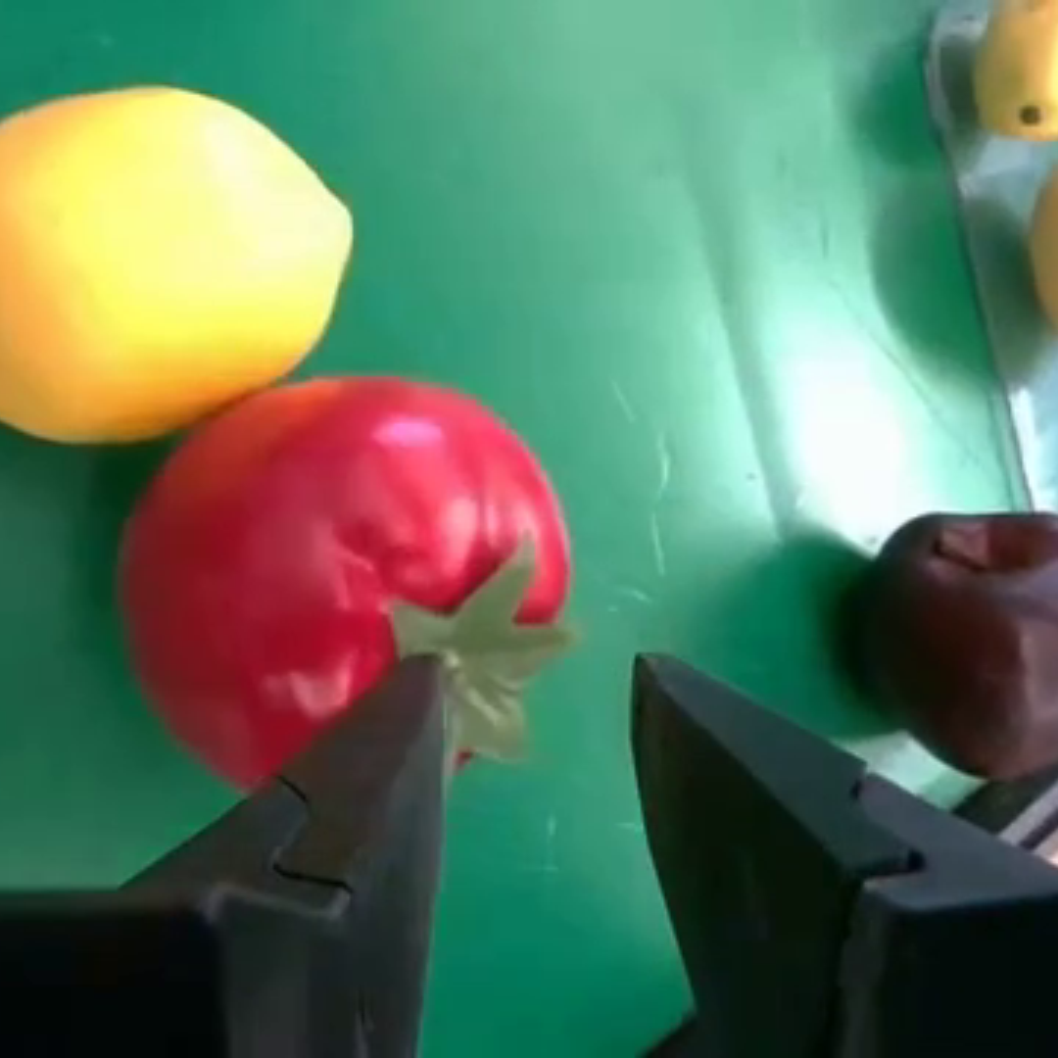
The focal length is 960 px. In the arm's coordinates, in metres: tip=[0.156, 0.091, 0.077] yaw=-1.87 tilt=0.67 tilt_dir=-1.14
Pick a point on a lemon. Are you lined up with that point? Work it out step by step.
Lemon: pixel (130, 230)
Where the gripper would land if it went straight down: (285, 656)
Gap right in the picture ≈ -0.041 m
Gap up in the picture ≈ 0.061 m
Picture right, in the arm's axes = (cos(yaw), sin(yaw)) = (cos(-1.87), sin(-1.87)) = (-0.295, -0.956)
Picture up, in the arm's axes = (-sin(yaw), cos(yaw)) = (0.956, -0.295)
Move = gap right · picture right + gap up · picture up = -0.041 · (-0.295, -0.956) + 0.061 · (0.956, -0.295) = (0.070, 0.021) m
Target = tip + move = (0.156, 0.091) + (0.070, 0.021) = (0.226, 0.112) m
Distance to move = √(0.070² + 0.021²) = 0.073 m
Lined up (within 0.02 m)? 0.073 ≥ 0.02, so no
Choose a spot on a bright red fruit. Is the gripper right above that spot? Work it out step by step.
Bright red fruit: pixel (345, 542)
Where the gripper would land if it went straight down: (285, 656)
Gap right in the picture ≈ -0.014 m, after correcting for the viewing angle (in raw pixels, the point is right of the landing spot)
Gap up in the picture ≈ 0.019 m
Picture right, in the arm's axes = (cos(yaw), sin(yaw)) = (cos(-1.87), sin(-1.87)) = (-0.295, -0.956)
Picture up, in the arm's axes = (-sin(yaw), cos(yaw)) = (0.956, -0.295)
Move = gap right · picture right + gap up · picture up = -0.014 · (-0.295, -0.956) + 0.019 · (0.956, -0.295) = (0.022, 0.008) m
Target = tip + move = (0.156, 0.091) + (0.022, 0.008) = (0.178, 0.099) m
Distance to move = √(0.022² + 0.008²) = 0.023 m
Lined up (within 0.02 m)? 0.023 ≥ 0.02, so no
